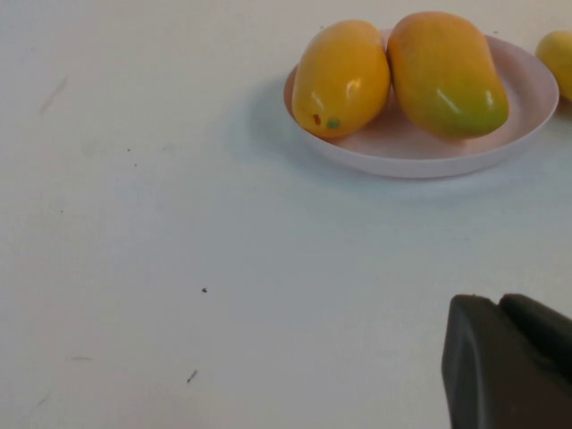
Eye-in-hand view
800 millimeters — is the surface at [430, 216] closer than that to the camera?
yes

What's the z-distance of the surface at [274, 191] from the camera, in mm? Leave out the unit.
340

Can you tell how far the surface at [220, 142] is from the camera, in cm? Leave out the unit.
38.7

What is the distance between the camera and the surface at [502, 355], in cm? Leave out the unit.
8.8

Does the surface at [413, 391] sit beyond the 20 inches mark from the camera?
no

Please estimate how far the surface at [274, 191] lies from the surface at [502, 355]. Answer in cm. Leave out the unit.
25.9

